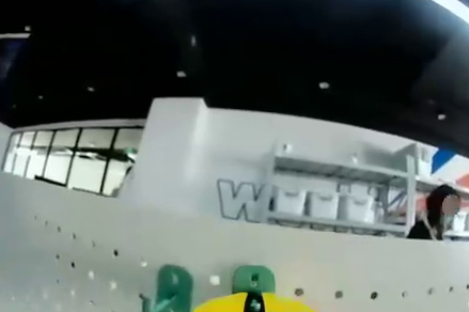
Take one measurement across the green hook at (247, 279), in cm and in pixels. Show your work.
Actual size ≈ 2.5 cm
Opposite edges: (232, 279), (275, 279)
Size in pixels = 275 − 232 = 43 px
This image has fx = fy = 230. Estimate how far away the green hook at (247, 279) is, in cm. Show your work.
Distance = focal length × actual size ÷ size in pixels = 230 × 2.5 ÷ 43 = 13.4 cm
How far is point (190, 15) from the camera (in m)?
1.49
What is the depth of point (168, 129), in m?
2.55
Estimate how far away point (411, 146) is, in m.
2.17
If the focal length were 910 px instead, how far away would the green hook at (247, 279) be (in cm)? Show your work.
Distance = focal length × actual size ÷ size in pixels = 910 × 2.5 ÷ 43 = 52.9 cm
